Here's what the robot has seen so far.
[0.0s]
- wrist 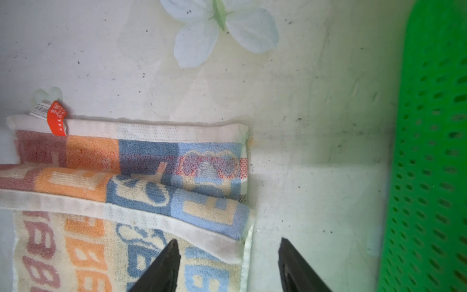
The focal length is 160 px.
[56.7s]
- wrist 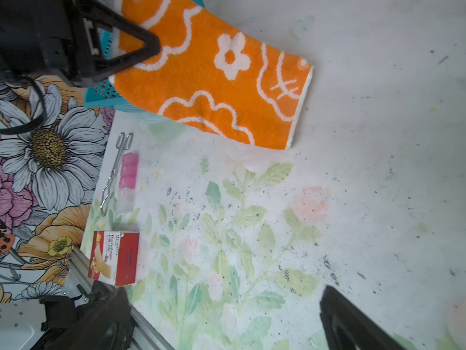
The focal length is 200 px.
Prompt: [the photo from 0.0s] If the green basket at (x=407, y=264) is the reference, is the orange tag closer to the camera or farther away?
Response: farther

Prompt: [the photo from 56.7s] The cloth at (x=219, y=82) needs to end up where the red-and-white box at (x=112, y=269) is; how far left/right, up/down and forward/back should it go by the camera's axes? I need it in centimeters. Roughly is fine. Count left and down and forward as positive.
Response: [23, 28, 18]

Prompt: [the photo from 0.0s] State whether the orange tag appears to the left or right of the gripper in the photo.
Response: left

